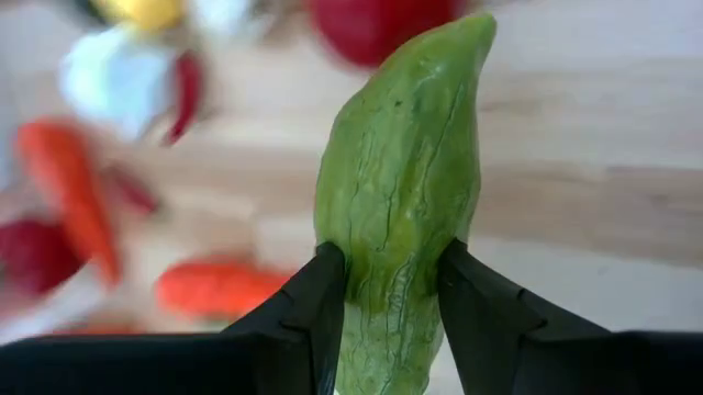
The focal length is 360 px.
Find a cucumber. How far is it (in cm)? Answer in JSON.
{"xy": [399, 179], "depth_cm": 8.6}
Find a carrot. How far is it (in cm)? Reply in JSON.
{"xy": [213, 285], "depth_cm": 24.4}
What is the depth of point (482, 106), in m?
0.171
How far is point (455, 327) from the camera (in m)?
0.087
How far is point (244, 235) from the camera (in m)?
0.262
